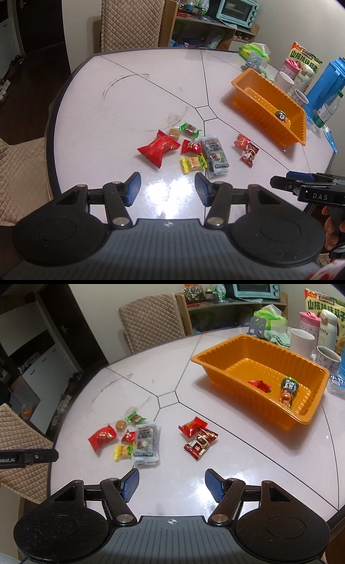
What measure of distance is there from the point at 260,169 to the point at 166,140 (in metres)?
0.23

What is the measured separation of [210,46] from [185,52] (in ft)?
2.97

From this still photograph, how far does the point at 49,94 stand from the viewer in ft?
4.15

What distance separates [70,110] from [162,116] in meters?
0.23

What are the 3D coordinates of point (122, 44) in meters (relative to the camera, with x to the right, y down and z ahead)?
(-0.328, -0.663, 1.004)

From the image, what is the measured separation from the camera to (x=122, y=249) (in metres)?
0.04

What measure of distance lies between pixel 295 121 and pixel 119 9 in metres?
1.16

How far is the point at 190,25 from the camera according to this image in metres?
1.27

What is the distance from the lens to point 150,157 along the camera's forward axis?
28.0 centimetres

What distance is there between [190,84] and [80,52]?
1.21 metres

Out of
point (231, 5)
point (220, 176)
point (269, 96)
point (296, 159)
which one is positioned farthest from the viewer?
point (231, 5)

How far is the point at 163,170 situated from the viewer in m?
0.29

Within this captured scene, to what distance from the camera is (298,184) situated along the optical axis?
0.521 ft

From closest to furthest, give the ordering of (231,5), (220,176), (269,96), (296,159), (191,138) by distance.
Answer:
1. (220,176)
2. (191,138)
3. (296,159)
4. (269,96)
5. (231,5)

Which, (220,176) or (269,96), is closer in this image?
(220,176)

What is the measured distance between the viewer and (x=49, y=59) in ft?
5.29

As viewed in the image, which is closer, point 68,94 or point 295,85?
point 68,94

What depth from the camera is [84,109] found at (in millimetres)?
342

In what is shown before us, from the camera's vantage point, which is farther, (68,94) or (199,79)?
(199,79)

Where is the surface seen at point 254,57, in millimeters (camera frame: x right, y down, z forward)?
(373, -343, 566)

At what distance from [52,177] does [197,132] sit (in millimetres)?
310

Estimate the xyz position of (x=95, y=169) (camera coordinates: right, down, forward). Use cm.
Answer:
(-13.3, 6.0, 27.0)

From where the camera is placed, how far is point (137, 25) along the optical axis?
0.93 m
